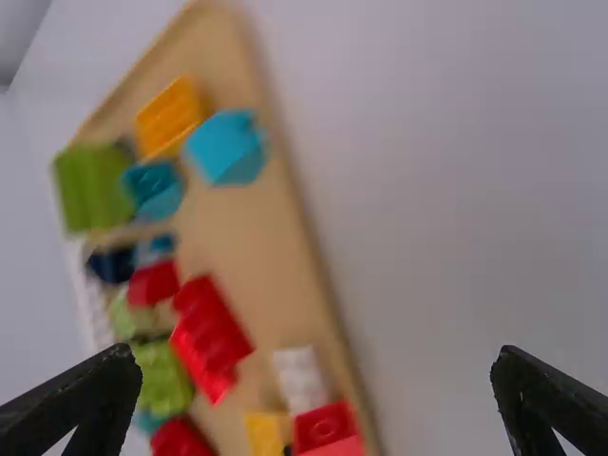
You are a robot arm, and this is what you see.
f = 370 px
If you pan a magnifier downward starting at the photo's top edge, which of the green block at (93, 186) or the orange block at (169, 116) does it pass over first?
a. the green block b. the orange block
Answer: b
Assuming the lens faces north, is the light blue block at (229, 148) west or east of the green block at (93, 186)?
a. east b. west
Answer: a
From the camera's viewpoint, should the green block at (93, 186) be moved left or right to close the sideways gap to the light blue block at (229, 148)?
a. right b. left
Answer: a
After a top-bottom mirror of this image, would the red block at (210, 328) sit in the right or left half?
a. right b. left
Answer: b
